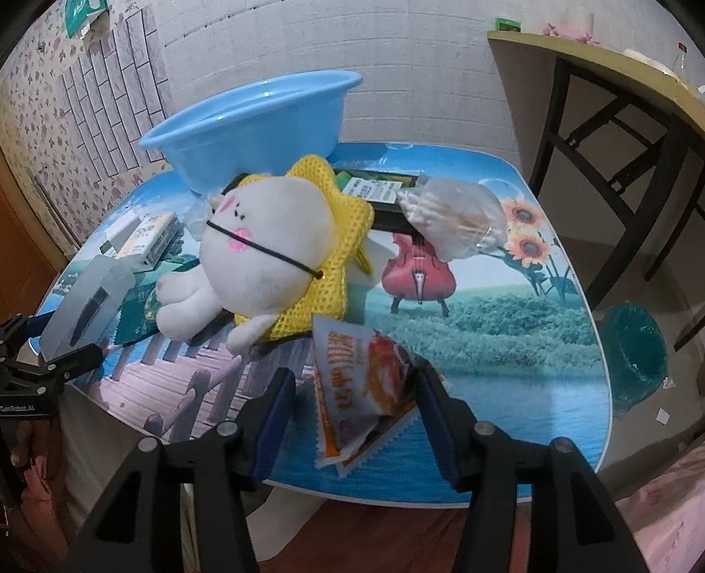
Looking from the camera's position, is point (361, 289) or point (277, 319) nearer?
point (277, 319)

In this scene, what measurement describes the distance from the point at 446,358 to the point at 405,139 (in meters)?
0.737

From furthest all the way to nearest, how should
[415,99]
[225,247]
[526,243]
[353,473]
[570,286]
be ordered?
[415,99]
[526,243]
[570,286]
[225,247]
[353,473]

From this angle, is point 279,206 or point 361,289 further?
point 361,289

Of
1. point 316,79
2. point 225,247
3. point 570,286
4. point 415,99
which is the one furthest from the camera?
point 415,99

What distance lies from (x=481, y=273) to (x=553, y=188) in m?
0.862

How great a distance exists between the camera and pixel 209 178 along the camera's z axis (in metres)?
0.231

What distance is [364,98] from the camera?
62.8 cm

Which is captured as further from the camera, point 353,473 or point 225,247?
point 225,247

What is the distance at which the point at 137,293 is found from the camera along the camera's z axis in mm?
179

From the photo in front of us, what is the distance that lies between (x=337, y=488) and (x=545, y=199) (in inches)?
39.80

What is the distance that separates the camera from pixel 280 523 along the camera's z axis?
0.390ft

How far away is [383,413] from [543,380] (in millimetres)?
89

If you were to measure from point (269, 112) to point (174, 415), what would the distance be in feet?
0.719

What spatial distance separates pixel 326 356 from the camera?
0.335ft

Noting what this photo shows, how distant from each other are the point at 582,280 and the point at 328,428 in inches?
41.18

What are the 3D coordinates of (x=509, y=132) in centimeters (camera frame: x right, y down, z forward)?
(44.1, -44.3, 62.6)

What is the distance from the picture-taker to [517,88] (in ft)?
1.694

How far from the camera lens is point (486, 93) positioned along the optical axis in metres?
0.556

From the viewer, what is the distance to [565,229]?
82.9 cm

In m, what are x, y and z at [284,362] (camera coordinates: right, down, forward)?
(-0.036, 0.040, 0.141)

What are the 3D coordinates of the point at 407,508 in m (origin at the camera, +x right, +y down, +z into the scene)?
(0.024, 0.097, 0.094)

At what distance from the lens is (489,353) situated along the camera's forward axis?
134mm
